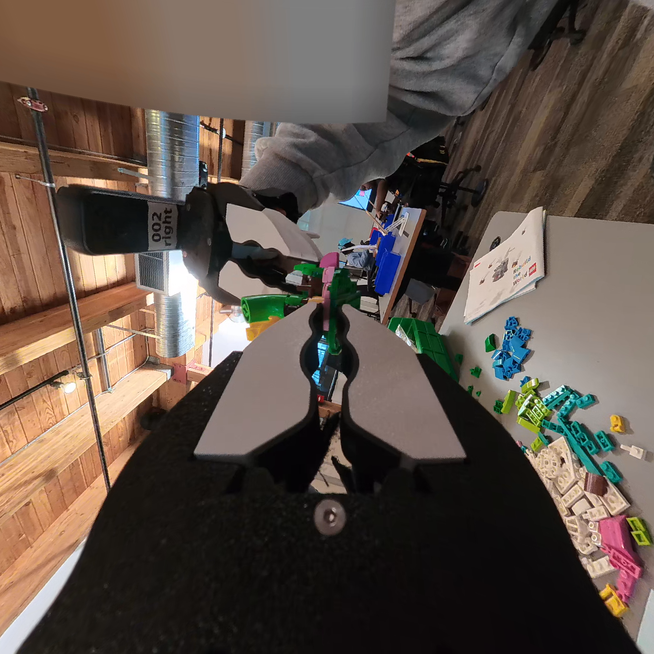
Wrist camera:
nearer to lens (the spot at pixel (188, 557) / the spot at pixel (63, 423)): The spot at pixel (188, 557)
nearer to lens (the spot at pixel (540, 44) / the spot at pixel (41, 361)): The spot at pixel (540, 44)
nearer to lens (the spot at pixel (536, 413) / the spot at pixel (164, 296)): The spot at pixel (536, 413)
